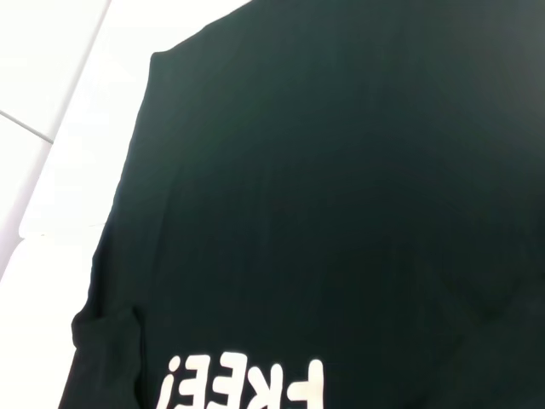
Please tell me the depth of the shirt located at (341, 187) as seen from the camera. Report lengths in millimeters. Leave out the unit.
431
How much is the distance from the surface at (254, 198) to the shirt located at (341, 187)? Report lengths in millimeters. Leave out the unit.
98
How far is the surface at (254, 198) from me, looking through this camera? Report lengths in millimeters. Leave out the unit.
493
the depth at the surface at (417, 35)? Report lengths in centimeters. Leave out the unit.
45.5
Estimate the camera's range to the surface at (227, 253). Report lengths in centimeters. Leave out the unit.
48.2
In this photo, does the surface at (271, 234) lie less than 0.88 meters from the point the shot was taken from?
Yep.
